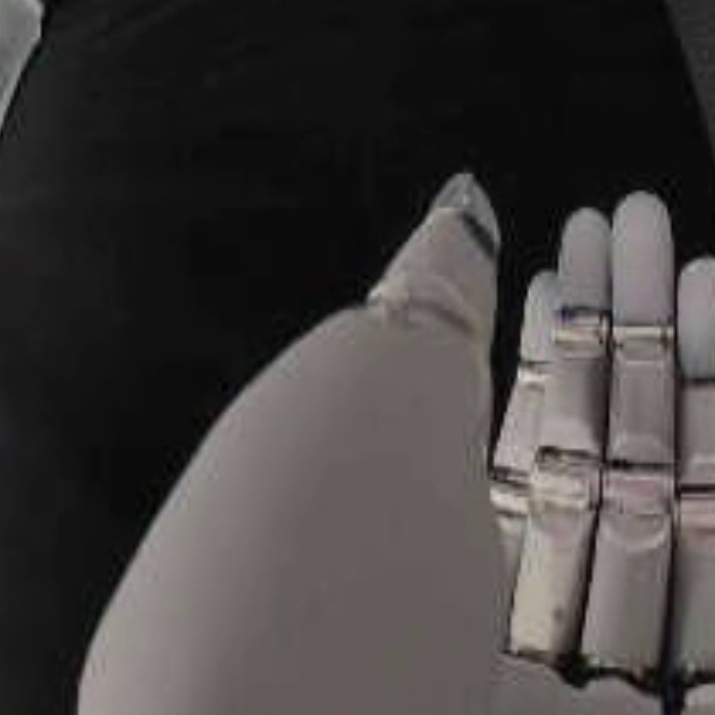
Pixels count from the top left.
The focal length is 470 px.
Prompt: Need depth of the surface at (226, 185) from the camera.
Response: 31.2 inches

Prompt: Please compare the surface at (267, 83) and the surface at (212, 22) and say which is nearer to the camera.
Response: The surface at (267, 83)

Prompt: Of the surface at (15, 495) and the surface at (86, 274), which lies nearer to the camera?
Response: The surface at (15, 495)

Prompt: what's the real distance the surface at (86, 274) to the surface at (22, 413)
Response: 10.2 inches

